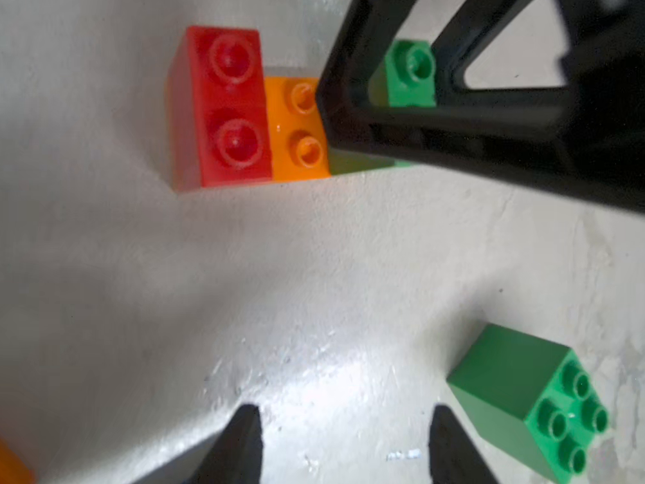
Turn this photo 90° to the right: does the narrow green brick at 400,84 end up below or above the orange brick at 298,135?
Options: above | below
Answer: below
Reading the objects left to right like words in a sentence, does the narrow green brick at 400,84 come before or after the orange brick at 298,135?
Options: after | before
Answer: after
